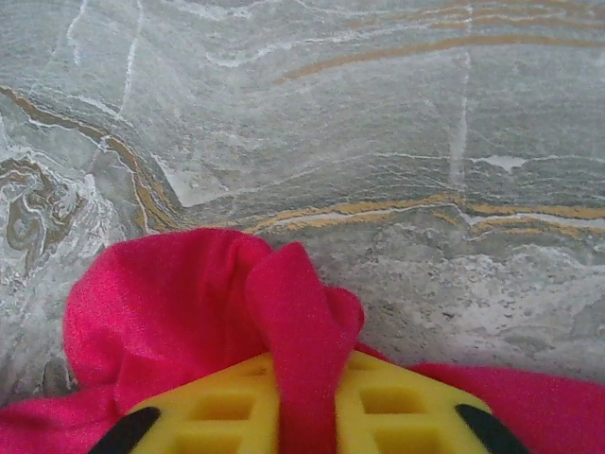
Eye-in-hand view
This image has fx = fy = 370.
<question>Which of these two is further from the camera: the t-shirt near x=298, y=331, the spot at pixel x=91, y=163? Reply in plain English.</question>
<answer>The spot at pixel x=91, y=163 is more distant.</answer>
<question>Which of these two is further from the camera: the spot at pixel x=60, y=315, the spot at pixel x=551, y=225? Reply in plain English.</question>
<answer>The spot at pixel x=60, y=315 is more distant.</answer>
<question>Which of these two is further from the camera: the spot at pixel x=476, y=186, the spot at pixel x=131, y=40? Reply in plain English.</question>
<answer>The spot at pixel x=131, y=40 is more distant.</answer>
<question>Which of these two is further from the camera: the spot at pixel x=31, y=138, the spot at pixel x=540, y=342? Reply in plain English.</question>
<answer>The spot at pixel x=31, y=138 is more distant.</answer>
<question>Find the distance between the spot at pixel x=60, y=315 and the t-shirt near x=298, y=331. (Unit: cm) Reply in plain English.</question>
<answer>Close to 8.8 centimetres.</answer>
